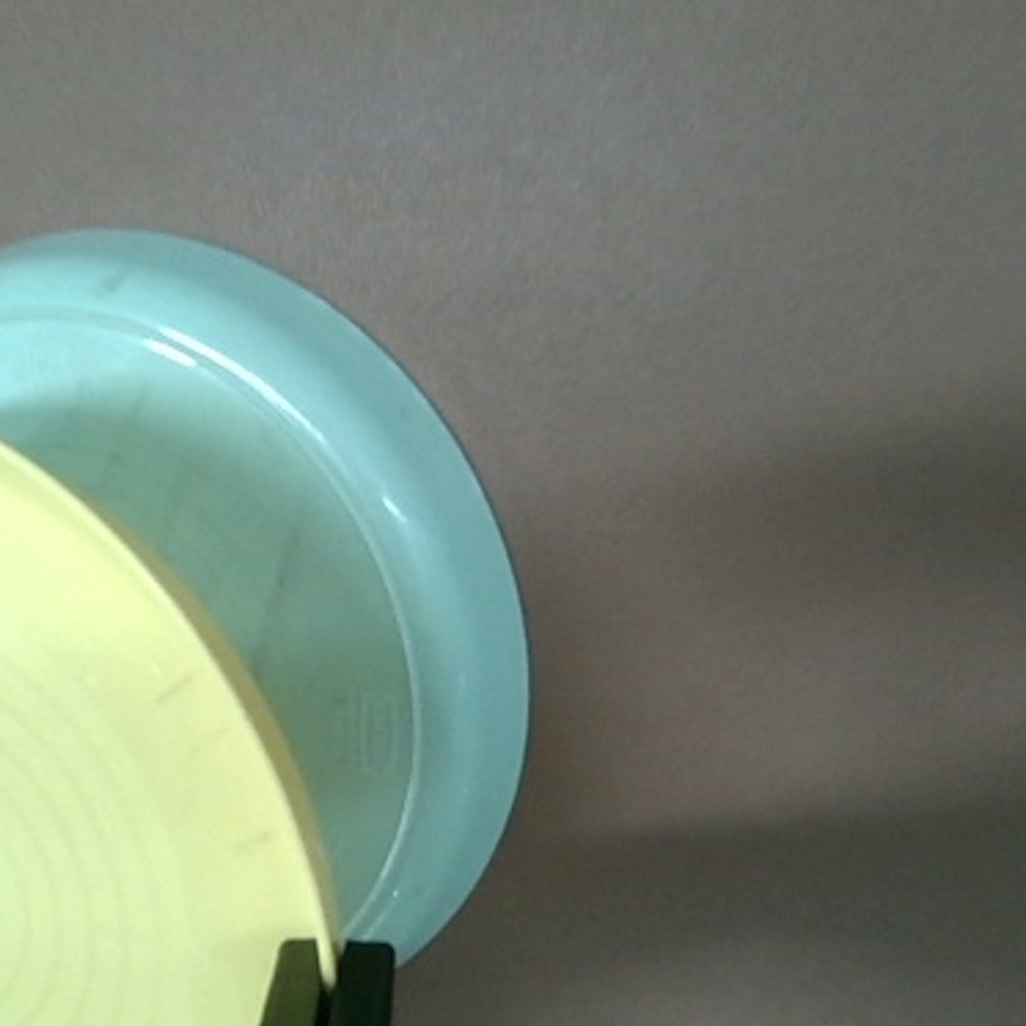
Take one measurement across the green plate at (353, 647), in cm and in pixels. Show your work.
True span ≈ 15.0 cm
Edges: (9, 250), (510, 806)
Span in the image = sqrt((510 - 9)^2 + (806 - 250)^2) = 748 px
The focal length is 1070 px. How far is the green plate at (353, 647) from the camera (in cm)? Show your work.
Depth = focal length * true span / span in the image = 1070 * 15.0 / 748 = 21.5 cm
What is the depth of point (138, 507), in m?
0.204
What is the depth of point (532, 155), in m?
0.186
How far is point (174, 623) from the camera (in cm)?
15.2
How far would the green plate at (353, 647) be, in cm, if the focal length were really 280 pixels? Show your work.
Depth = focal length * true span / span in the image = 280 * 15.0 / 748 = 5.6 cm
